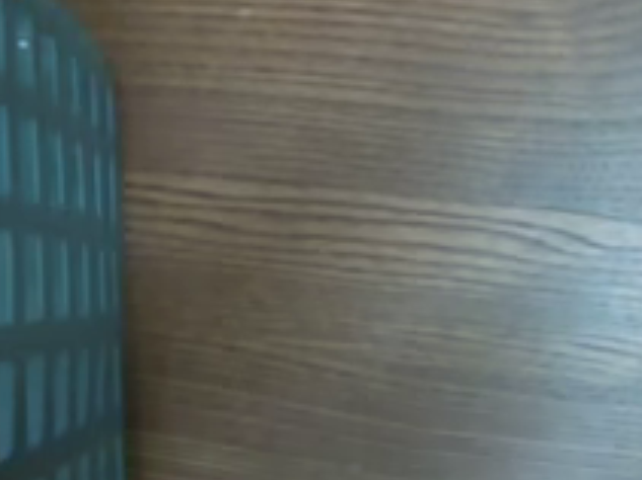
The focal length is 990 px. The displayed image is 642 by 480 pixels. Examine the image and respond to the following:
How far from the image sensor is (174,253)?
1.475 ft

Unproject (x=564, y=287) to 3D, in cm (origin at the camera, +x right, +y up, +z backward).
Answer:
(10.5, -2.0, -42.1)

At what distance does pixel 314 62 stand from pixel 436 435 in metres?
0.173

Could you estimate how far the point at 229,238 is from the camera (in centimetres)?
44.6

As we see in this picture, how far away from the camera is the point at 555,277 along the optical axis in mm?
421

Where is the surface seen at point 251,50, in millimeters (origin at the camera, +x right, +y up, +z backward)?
(-31, 86, -449)

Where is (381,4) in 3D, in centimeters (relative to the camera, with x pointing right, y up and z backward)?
(2.8, 10.6, -44.0)

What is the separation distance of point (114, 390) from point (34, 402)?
96 mm

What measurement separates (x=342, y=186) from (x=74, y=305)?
13.4cm

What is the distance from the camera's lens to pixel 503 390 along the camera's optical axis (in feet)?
1.387

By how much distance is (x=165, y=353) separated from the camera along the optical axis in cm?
44.8

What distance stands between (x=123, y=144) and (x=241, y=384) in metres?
0.120

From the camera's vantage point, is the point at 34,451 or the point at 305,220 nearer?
the point at 34,451

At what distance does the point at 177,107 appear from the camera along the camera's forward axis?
45.3cm

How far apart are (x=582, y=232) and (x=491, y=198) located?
0.042 m

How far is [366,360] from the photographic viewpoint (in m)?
0.433

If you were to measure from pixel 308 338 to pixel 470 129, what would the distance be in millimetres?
116

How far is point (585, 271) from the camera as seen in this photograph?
1.376 ft

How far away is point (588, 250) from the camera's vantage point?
1.377ft

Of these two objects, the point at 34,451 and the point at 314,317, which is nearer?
the point at 34,451
